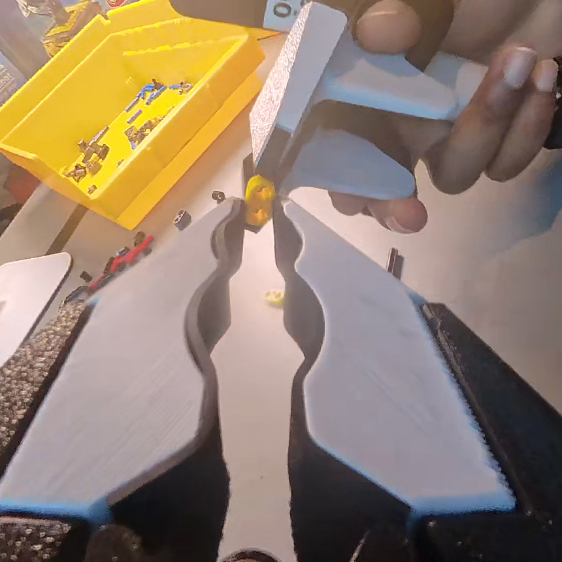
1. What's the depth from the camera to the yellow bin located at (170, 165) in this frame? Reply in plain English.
Approximately 45.4 centimeters.
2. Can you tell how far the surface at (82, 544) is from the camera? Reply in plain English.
The camera is 6.2 centimeters from the surface at (82, 544).
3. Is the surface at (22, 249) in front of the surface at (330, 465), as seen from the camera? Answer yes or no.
no
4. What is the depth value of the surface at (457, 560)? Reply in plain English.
I'd estimate 6.1 centimeters.
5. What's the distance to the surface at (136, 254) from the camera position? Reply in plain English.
It's roughly 42.2 centimeters from the lens.
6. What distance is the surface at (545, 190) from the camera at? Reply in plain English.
25.3 centimeters from the camera.
